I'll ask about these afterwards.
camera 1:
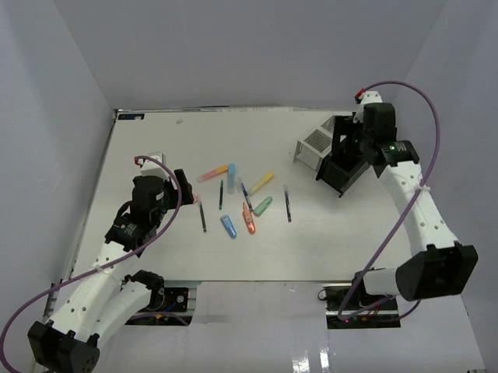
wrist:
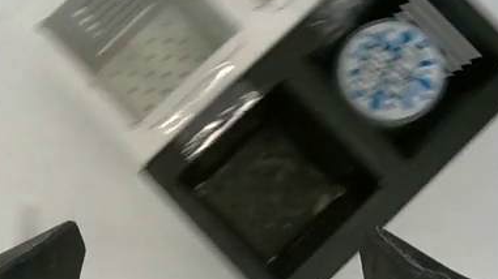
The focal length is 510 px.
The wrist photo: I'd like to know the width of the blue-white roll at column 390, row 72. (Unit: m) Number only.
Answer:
0.058
